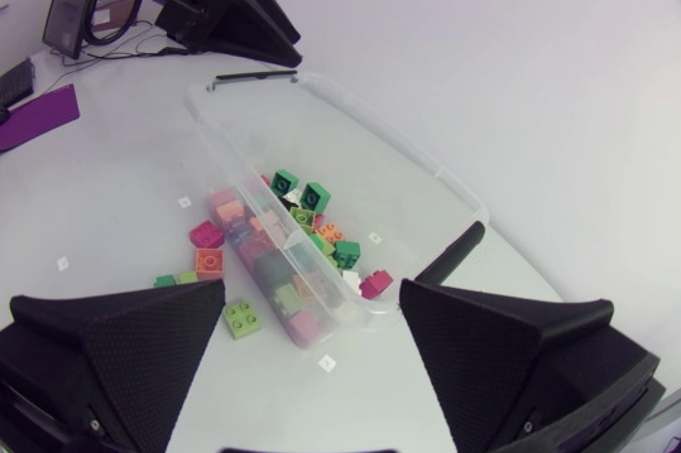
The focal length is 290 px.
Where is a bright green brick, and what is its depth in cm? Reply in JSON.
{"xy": [241, 317], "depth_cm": 27.4}
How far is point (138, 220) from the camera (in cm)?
33.4
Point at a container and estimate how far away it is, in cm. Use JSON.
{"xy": [289, 124], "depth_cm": 39.5}
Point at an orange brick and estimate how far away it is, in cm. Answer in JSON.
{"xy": [207, 256], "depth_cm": 30.7}
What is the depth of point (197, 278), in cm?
29.8
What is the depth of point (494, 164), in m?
0.497
